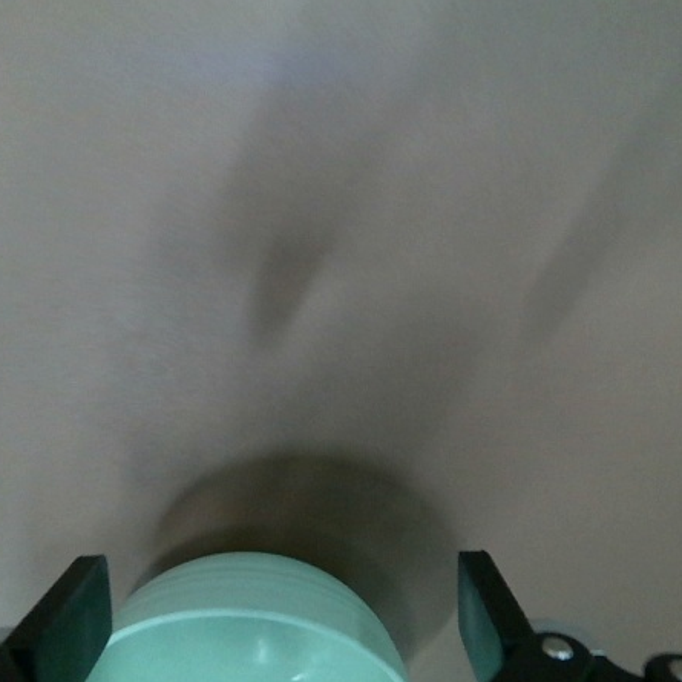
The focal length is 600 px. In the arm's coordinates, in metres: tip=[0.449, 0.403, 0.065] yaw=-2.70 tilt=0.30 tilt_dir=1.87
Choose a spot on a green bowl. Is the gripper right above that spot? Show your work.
Green bowl: pixel (232, 632)
Where the gripper would land: (302, 429)
Error right in the image: about -0.032 m
Error up in the image: about -0.093 m
Image right, in the arm's axes = (cos(yaw), sin(yaw)) = (cos(-2.70), sin(-2.70)) = (-0.904, -0.427)
Image up, in the arm's axes = (-sin(yaw), cos(yaw)) = (0.427, -0.904)
Move = error right * image right + error up * image up = -0.032 * (-0.904, -0.427) + (-0.093) * (0.427, -0.904) = (-0.011, 0.098) m
Target = tip + move = (0.449, 0.403) + (-0.011, 0.098) = (0.438, 0.501) m
Distance to move = sqrt((-0.011)^2 + 0.098^2) = 0.099 m
Lined up (within 0.02 m)? 0.099 >= 0.02, so no
